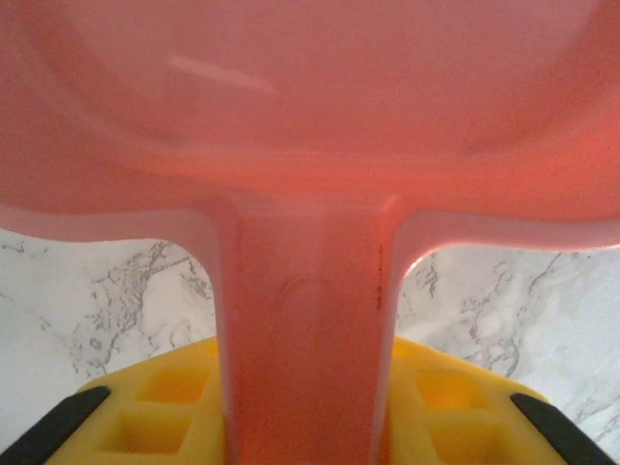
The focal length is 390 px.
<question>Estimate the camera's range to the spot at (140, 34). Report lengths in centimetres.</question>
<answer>Depth: 7.7 centimetres.</answer>
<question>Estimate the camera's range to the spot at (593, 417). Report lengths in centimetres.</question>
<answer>Depth: 15.4 centimetres.</answer>
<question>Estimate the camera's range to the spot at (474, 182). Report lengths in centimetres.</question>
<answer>Depth: 6.7 centimetres.</answer>
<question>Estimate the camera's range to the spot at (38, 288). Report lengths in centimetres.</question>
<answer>Depth: 11.9 centimetres.</answer>
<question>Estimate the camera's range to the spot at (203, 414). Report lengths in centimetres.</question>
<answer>Depth: 6.0 centimetres.</answer>
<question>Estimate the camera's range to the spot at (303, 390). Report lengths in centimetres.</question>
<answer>Depth: 6.3 centimetres.</answer>
